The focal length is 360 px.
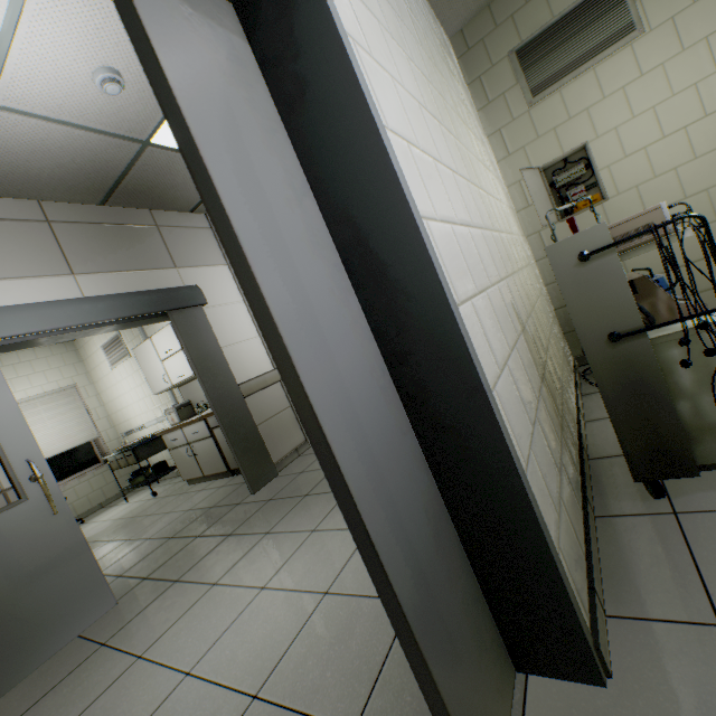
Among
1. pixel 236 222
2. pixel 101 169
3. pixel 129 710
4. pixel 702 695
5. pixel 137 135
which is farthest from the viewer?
pixel 101 169

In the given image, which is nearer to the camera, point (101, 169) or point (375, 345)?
point (375, 345)

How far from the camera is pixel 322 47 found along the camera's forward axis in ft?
2.89

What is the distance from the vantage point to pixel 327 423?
763 millimetres

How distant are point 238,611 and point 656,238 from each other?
8.46 feet

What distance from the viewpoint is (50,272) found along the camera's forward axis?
119 inches

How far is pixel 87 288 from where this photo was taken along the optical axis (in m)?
3.22

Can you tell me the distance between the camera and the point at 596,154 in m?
3.01

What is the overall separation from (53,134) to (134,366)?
15.4 feet

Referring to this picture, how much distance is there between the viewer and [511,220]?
283 cm

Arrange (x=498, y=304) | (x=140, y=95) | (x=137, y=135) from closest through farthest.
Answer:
(x=498, y=304), (x=140, y=95), (x=137, y=135)

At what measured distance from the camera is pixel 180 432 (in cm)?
526

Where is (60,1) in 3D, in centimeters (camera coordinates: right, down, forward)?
(-151, -181, 182)

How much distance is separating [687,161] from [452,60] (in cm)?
200

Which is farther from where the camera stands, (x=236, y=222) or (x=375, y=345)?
(x=375, y=345)

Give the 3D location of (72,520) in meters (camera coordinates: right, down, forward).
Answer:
(-2.08, 1.18, 2.60)

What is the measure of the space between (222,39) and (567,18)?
341 cm

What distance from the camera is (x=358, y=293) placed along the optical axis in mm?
1016

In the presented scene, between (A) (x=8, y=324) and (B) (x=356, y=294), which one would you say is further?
(A) (x=8, y=324)

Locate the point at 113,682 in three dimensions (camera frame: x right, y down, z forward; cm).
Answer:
(-125, 166, 183)

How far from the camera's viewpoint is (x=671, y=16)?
2.60 meters

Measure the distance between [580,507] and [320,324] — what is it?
137 centimetres

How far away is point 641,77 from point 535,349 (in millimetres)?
2663
